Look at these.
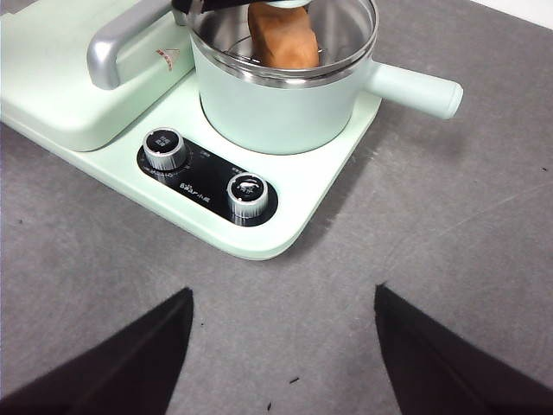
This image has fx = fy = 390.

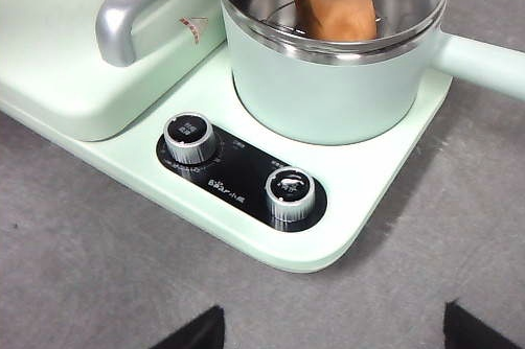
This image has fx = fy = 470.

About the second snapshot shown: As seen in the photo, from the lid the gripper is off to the right.
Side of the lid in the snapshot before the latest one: left.
